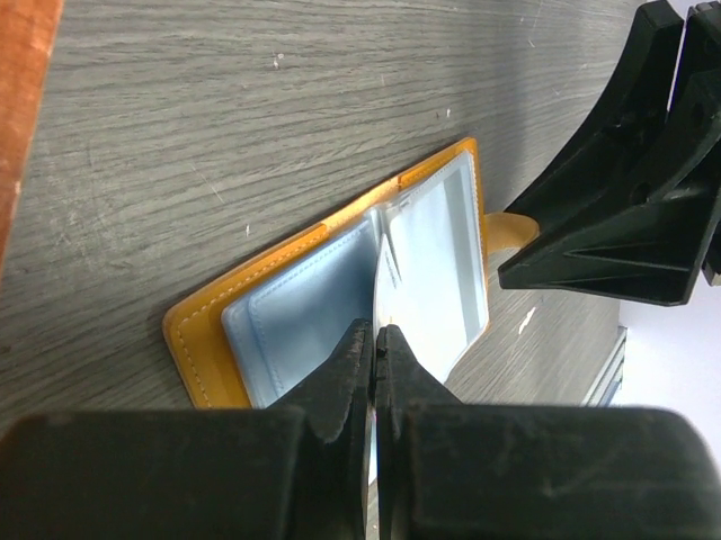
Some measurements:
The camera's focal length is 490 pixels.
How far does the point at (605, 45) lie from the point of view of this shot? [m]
0.361
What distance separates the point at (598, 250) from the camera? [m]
0.204
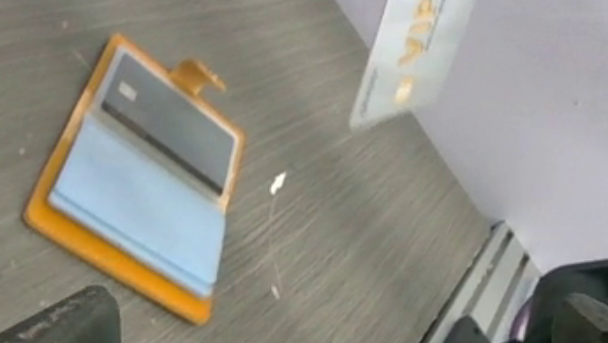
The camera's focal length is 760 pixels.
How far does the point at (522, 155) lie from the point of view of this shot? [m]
0.758
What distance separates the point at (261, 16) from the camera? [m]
0.626
